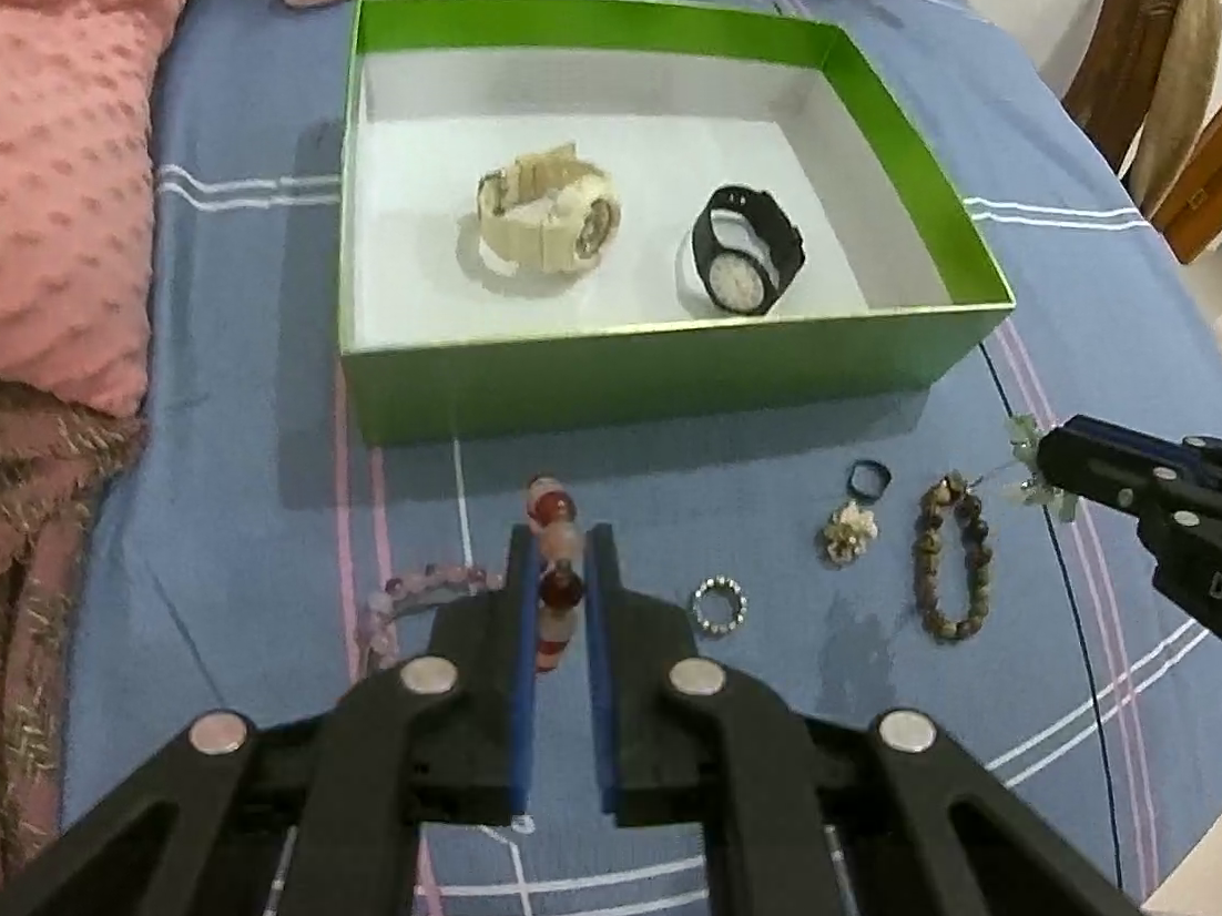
Prompt: Which edge of the image, right or left, should be trimmed inward to remove the gold flower charm while keeping the cream watch? Format: JSON
Response: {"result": "right"}

Prompt: If the wrist camera were rolled a half turn about its viewing axis before the shot, which side of the gold flower charm would the cream watch appear on, right or left? Format: JSON
Response: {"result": "right"}

